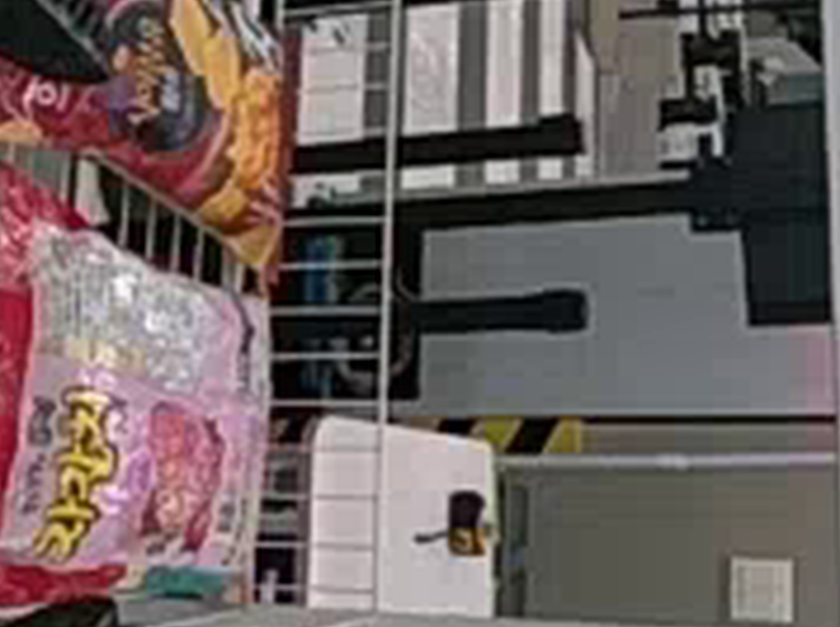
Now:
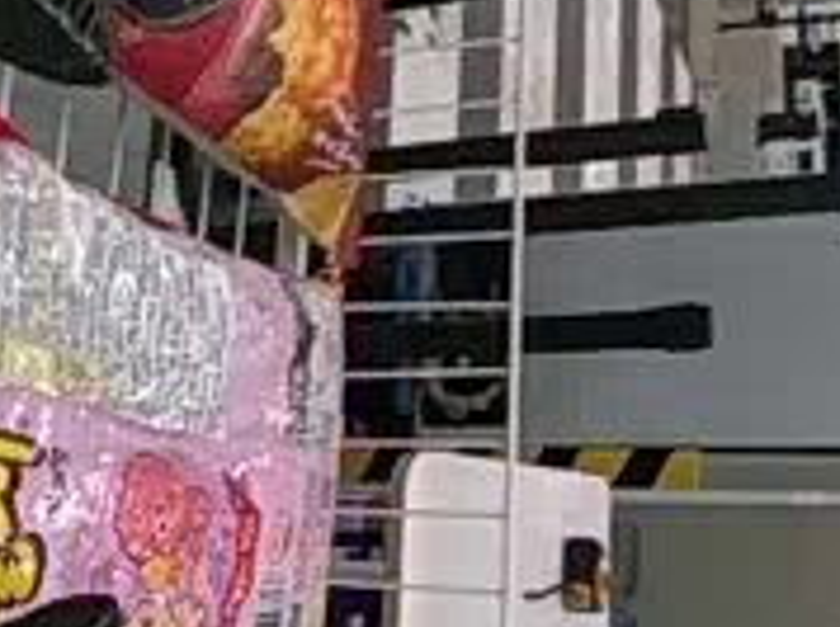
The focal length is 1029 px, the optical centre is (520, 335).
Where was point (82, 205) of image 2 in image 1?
[126, 264]
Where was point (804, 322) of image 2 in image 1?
[675, 305]
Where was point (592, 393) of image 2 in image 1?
[488, 370]
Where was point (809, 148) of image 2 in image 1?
[708, 132]
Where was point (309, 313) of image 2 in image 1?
[249, 319]
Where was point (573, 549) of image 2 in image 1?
[459, 501]
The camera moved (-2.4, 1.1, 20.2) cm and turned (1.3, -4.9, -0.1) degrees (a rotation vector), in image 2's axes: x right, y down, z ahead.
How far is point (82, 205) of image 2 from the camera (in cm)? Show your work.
Match in image 1: (126, 264)
Lens distortion: small
With the camera's turn undone = (126, 264) rotated by (-1.3, 4.9, 0.1) degrees = (224, 289)
Disparity in x = 224 - 82 = 142 px
Pixels from centre = 224 - 520 = -296 px
Depth = (focal length × move right - pixels from centre × move ahead) / disparity = (1029 × (-2.4) - (-296) × 20.2) / 142 = (-2469.6 - (-5979.2)) / 142 = 3509.6 / 142 = 24.7 cm
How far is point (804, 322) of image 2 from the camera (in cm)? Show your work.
Match in image 1: (675, 305)
Lens distortion: small
With the camera's turn undone = (675, 305) rotated by (-1.3, 4.9, 0.1) degrees = (766, 328)
Disparity in x = 766 - 804 = -38 px
Pixels from centre = 766 - 520 = 246 px
Depth = (focal length × move right - pixels from centre × move ahead) / disparity = (1029 × (-2.4) - 246 × 20.2) / (-38) = (-2469.6 - 4969.2) / (-38) = -7438.8 / (-38) = 195.8 cm
